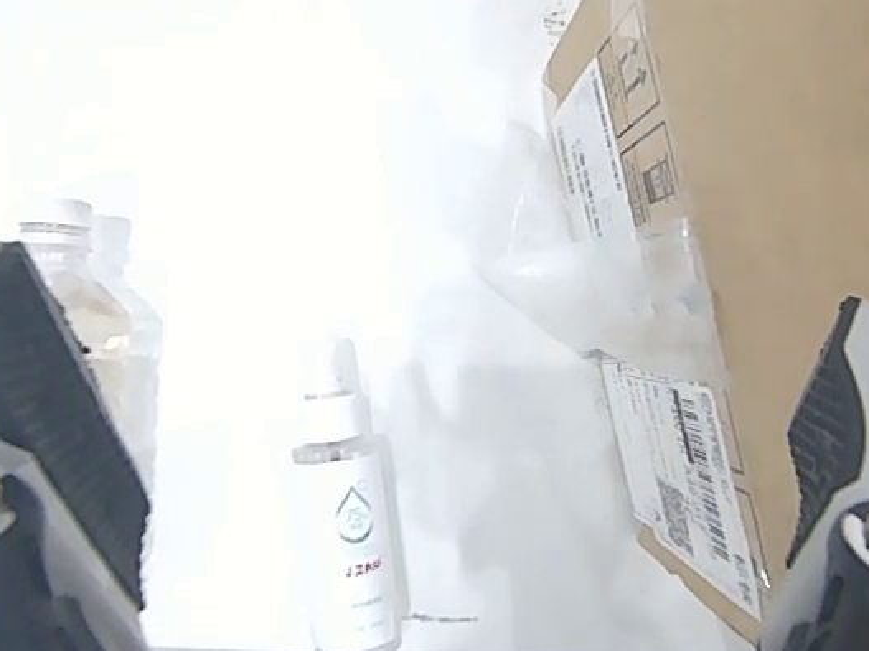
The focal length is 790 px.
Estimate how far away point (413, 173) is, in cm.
38.6
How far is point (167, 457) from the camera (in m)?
0.369
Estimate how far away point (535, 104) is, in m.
0.393
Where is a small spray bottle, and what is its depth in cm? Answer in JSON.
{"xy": [345, 529], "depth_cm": 33.5}
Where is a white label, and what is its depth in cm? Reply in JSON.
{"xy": [668, 426], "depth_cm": 28.8}
